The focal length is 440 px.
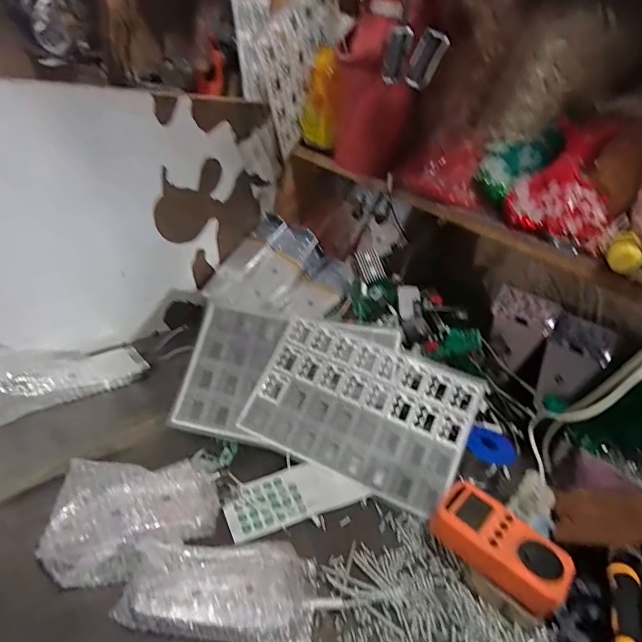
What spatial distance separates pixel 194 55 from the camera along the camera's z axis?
1.005 metres

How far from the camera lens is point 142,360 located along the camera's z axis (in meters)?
0.631

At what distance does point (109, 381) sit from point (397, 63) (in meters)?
0.524

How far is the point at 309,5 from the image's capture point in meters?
0.563

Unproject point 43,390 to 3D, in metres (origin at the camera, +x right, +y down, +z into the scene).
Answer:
(-0.336, 0.084, 0.538)

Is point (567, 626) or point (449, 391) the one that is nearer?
point (567, 626)

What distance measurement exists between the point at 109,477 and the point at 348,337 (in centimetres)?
31.5

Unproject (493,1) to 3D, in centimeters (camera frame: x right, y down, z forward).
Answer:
(20.4, -37.9, 52.7)

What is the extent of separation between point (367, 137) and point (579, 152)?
0.797 feet

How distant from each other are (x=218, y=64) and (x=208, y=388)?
501 mm

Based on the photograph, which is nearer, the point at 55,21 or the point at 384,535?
the point at 384,535

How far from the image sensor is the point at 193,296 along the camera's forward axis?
725 mm

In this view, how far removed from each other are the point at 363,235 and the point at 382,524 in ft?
1.397

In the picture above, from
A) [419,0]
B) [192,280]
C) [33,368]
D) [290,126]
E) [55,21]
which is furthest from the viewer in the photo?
[55,21]

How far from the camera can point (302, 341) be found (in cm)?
59.3

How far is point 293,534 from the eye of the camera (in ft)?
1.532

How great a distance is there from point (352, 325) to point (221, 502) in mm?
266

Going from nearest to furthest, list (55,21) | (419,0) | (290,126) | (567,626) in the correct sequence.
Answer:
(567,626)
(419,0)
(290,126)
(55,21)

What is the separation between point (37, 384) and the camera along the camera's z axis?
1.748 ft

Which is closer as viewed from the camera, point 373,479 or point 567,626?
point 567,626

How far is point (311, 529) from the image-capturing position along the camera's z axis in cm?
47.5

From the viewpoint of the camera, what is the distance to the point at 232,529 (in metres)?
0.455

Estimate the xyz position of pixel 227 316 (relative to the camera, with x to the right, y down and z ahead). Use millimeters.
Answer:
(-127, -6, 600)
